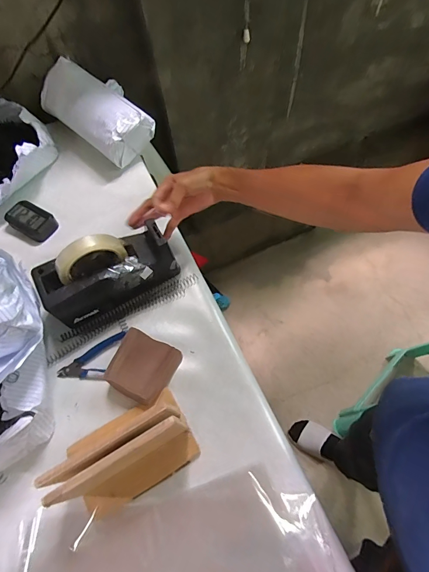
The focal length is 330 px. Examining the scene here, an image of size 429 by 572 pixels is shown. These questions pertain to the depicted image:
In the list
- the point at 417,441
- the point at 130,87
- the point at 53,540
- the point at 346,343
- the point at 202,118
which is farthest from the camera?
the point at 346,343

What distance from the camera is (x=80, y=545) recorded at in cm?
41.9

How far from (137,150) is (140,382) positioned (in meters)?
0.462

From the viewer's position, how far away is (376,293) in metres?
1.499

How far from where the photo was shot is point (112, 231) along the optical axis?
623mm

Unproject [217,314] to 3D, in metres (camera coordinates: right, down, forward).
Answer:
(0.004, 0.047, 0.555)

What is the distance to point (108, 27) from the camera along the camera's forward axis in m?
0.701

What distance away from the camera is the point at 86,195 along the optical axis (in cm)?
66.5

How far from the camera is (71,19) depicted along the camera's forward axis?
673mm

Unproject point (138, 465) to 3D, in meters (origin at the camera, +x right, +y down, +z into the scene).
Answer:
(-0.102, 0.240, 0.447)

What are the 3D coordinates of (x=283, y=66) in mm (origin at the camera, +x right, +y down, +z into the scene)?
(193, -613, 932)

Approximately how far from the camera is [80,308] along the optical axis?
0.522m

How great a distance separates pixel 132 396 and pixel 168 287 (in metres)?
0.183

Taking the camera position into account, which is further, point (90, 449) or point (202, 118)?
point (202, 118)

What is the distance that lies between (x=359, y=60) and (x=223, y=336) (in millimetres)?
1066

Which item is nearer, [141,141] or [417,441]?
[417,441]

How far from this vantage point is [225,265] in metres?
1.448

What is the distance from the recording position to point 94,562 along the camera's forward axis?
1.363 feet

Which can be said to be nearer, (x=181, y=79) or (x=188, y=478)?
(x=188, y=478)

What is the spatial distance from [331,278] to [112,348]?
4.072 ft

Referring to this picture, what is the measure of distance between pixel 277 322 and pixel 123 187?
0.972 meters

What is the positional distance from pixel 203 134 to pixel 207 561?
3.179ft

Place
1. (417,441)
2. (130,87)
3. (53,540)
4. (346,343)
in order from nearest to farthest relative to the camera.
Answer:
1. (417,441)
2. (53,540)
3. (130,87)
4. (346,343)
